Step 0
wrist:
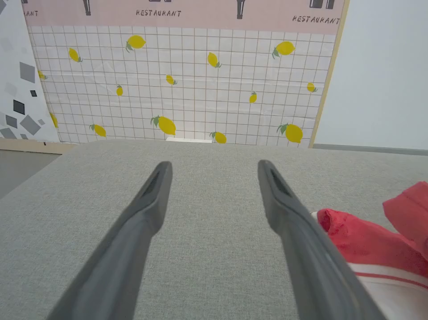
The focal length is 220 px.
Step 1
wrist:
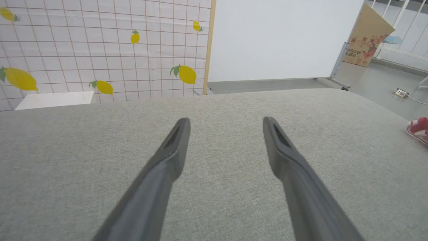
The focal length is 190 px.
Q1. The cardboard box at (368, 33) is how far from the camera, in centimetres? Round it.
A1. 191 cm

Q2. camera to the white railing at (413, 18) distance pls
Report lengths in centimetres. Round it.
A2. 202 cm

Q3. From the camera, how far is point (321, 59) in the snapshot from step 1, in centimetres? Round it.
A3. 133 cm

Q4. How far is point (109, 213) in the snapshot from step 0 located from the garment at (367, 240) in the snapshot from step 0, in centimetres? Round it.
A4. 31 cm

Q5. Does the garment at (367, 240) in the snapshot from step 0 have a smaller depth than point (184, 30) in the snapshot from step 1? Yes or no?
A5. yes

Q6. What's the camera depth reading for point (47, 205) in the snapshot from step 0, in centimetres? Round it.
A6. 31 cm

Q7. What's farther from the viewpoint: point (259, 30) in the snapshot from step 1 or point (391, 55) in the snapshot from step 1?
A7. point (391, 55) in the snapshot from step 1

